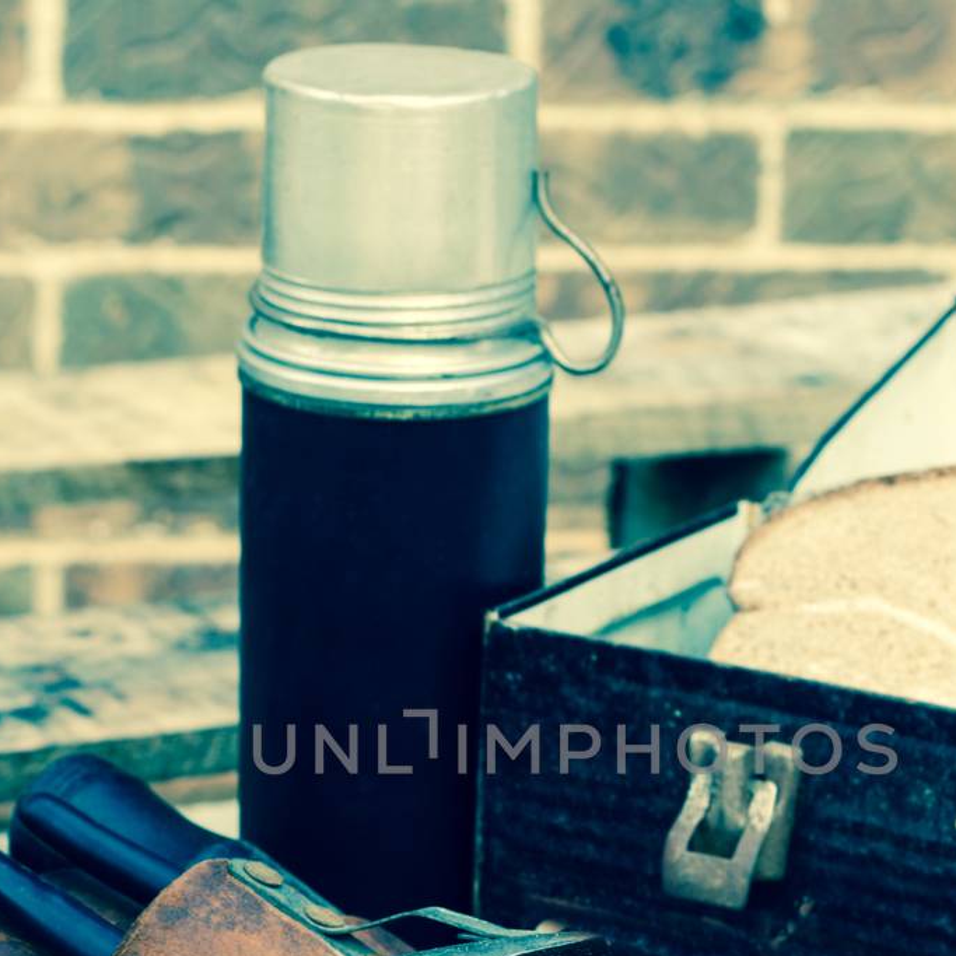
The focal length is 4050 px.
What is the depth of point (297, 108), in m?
1.028
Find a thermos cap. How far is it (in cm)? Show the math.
Pixel: (402, 234)
Endpoints: (398, 45), (402, 413)
Span in pixels = √((402 - 398)² + (413 - 45)²) = 368 px
Actual span ≈ 9.4 cm
Distance from the camera = focal length × actual span / span in pixels = 4050 × 9.4 / 368 = 103.5 cm
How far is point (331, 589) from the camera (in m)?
1.065
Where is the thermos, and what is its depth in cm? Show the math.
Pixel: (387, 455)
Endpoints: (360, 913), (413, 52)
Span in pixels = √((413 - 360)² + (913 - 52)²) = 863 px
Actual span ≈ 22.5 cm
Distance from the camera = focal length × actual span / span in pixels = 4050 × 22.5 / 863 = 105.6 cm
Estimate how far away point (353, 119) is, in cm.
102.1
